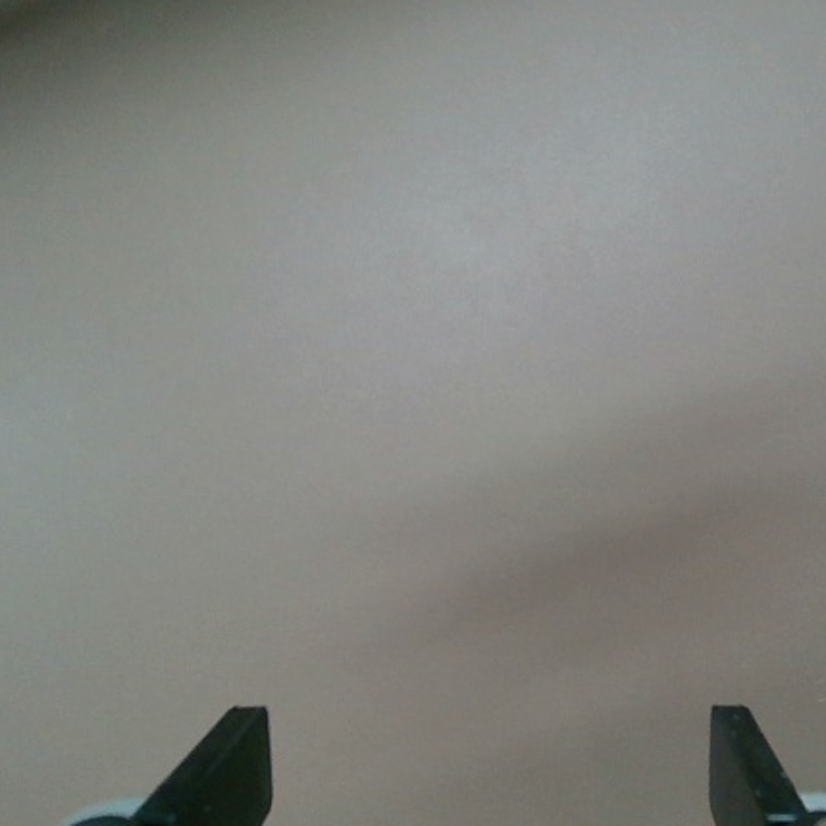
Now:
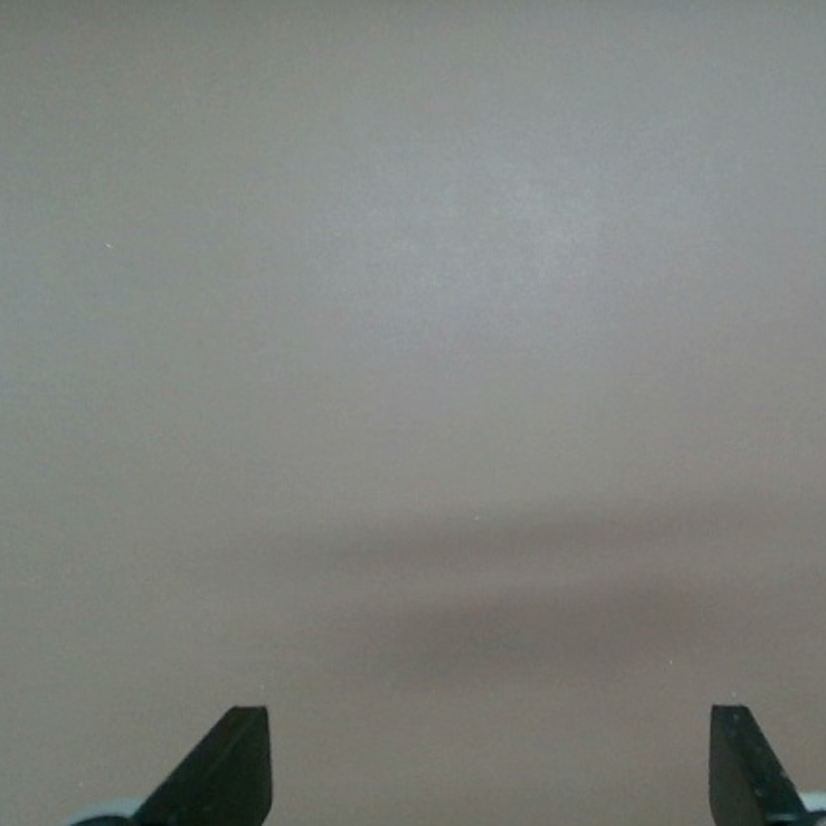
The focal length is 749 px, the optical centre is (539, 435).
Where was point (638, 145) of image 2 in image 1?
[551, 149]
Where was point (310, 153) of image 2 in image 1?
[226, 265]
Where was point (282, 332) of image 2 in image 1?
[255, 451]
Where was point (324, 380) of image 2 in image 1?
[311, 485]
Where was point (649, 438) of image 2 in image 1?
[655, 447]
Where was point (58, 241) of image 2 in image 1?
[21, 427]
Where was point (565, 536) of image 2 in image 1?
[597, 571]
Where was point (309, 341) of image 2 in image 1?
[284, 452]
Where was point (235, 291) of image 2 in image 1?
[199, 425]
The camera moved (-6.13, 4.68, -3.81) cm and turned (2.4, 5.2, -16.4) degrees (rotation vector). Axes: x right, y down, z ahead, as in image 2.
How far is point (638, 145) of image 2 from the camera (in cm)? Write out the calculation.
In image 1: (551, 149)
Lens distortion: small
With the camera's turn undone = (551, 149) rotated by (-2.4, -5.2, 16.4) degrees = (559, 190)
Disparity in x = 559 - 638 = -79 px
Pixels from centre = 559 - 539 = 20 px
Depth = (focal length · move right - pixels from centre · move ahead) / disparity = (749 · (-6.13) - 20 · (-3.81)) / (-79) = (-4591.37 - (-76.2)) / (-79) = -4515.17 / (-79) = 57.2 cm
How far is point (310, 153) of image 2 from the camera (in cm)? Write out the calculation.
In image 1: (226, 265)
Lens distortion: small
With the camera's turn undone = (226, 265) rotated by (-2.4, -5.2, 16.4) degrees = (207, 198)
Disparity in x = 207 - 310 = -103 px
Pixels from centre = 207 - 539 = -332 px
Depth = (focal length · move right - pixels from centre · move ahead) / disparity = (749 · (-6.13) - (-332) · (-3.81)) / (-103) = (-4591.37 - 1264.92) / (-103) = -5856.29 / (-103) = 56.9 cm
